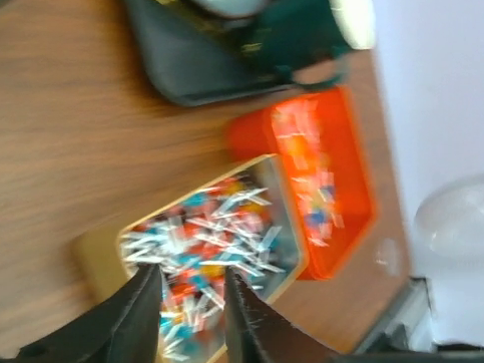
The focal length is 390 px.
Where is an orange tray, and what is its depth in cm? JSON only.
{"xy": [309, 129], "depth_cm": 50.5}
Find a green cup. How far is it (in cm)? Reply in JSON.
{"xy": [322, 20], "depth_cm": 36.2}
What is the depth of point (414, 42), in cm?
77.1
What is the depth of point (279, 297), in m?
0.433
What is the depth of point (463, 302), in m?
0.807
